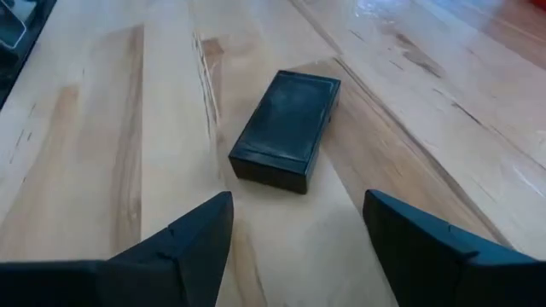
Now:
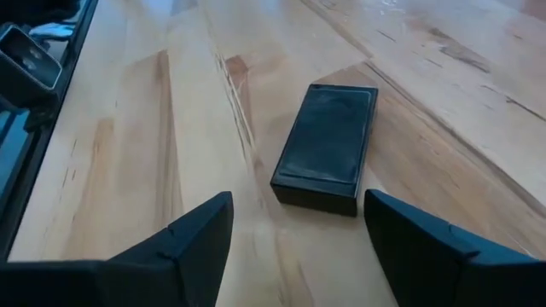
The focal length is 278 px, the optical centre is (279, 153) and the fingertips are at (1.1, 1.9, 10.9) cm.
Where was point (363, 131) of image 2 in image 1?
[321, 116]
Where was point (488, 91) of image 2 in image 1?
[438, 94]
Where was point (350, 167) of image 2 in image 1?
[305, 147]
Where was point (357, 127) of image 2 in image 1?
[316, 112]
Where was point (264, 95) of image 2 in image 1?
[234, 77]
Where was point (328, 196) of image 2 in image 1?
[281, 172]
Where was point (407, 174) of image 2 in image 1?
[358, 160]
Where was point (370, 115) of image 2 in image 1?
[330, 103]
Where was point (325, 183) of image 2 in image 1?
[280, 160]
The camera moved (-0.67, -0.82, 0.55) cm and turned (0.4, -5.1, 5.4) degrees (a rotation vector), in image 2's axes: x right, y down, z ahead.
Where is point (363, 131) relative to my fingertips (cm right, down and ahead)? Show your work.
Match in image 1: (321, 116)
Lens distortion: small
With the camera's turn undone = (321, 116) rotated by (-0.4, 5.1, -5.4) degrees = (343, 112)
Disparity in x = 343 - 363 = -20 px
Pixels from centre = 343 - 279 = 64 px
Depth = (focal length * move right - pixels from centre * move ahead) / disparity = (278 * (-0.67) - 64 * 0.55) / (-20) = (-186.26 - 35.2) / (-20) = -221.46 / (-20) = 11.1 cm
Right of the camera = (x - centre x) * depth / focal length = (363 - 279) * 11.1 / 278 = 3.4 cm
Down from the camera = (y - centre y) * depth / focal length = (131 - 153) * 11.1 / 278 = -0.9 cm
Offset = (right, down, depth) - fingertips = (3.4, -0.9, 11.1) - (1.1, 1.9, 10.9) = (2.3, -2.8, 0.2) cm
Between the fingers? no
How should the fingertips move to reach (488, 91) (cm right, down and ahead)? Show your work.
Match in image 1: (438, 94)
Lens distortion: small
With the camera's turn undone = (438, 94) rotated by (-0.4, 5.1, -5.4) degrees = (466, 76)
Disparity in x = 466 - 488 = -22 px
Pixels from centre = 466 - 279 = 187 px
Depth = (focal length * move right - pixels from centre * move ahead) / disparity = (278 * (-0.67) - 187 * 0.55) / (-22) = (-186.26 - 102.85) / (-22) = -289.11 / (-22) = 13.1 cm
Right of the camera ~ 10.0 cm
Down from the camera ~ -3.0 cm
Offset = (right, down, depth) - fingertips = (10.0, -3.0, 13.1) - (1.1, 1.9, 10.9) = (8.9, -4.9, 2.2) cm
Between the fingers? no
